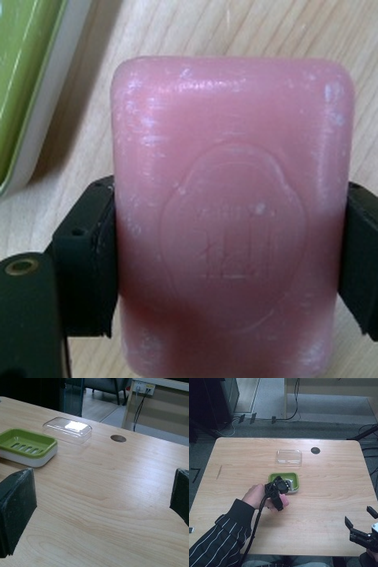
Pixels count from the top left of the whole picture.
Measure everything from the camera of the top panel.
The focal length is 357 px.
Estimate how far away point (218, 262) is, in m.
0.069
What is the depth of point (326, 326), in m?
0.077
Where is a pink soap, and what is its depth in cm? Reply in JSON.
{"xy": [233, 221], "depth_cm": 6.7}
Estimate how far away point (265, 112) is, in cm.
6.3
